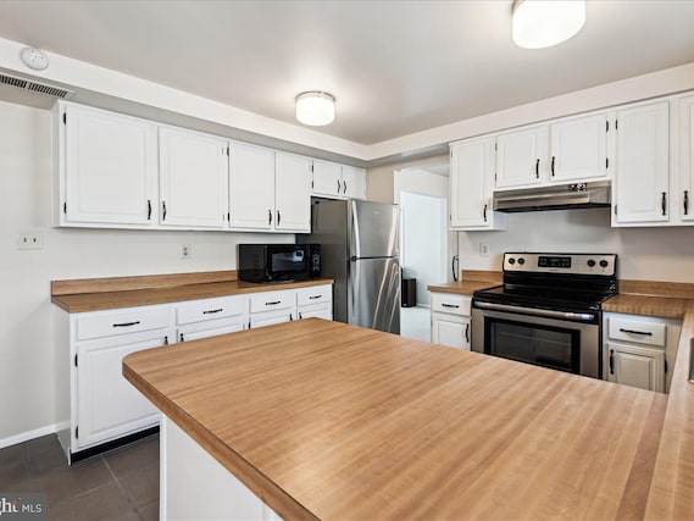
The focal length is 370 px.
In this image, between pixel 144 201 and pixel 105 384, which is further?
pixel 144 201

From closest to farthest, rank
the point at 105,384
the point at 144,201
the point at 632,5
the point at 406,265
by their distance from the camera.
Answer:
the point at 632,5, the point at 105,384, the point at 144,201, the point at 406,265

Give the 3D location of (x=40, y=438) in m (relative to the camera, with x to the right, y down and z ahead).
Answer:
(-1.99, 1.16, 2.45)

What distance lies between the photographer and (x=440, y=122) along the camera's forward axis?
129 inches

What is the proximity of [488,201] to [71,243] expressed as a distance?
124 inches

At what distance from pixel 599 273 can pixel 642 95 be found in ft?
3.95

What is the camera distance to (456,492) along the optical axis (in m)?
0.54

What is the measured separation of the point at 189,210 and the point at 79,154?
0.75 metres

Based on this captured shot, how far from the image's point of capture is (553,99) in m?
2.75

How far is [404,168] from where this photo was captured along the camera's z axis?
4100mm

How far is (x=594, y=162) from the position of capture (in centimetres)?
257

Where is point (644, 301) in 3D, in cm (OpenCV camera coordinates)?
(184, 26, 228)

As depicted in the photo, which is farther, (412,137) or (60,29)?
(412,137)

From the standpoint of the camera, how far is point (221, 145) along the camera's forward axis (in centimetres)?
307

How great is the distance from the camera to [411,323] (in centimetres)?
567

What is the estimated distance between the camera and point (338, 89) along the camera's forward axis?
8.57ft

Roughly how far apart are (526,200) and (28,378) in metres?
3.65

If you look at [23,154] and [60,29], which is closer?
[60,29]

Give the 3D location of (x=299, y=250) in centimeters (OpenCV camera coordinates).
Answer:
(-43, -9, 342)

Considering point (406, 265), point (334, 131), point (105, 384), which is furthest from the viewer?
point (406, 265)

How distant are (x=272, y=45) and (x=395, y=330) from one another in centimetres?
289

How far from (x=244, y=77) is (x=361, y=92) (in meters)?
0.80

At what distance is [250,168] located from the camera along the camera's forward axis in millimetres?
3277
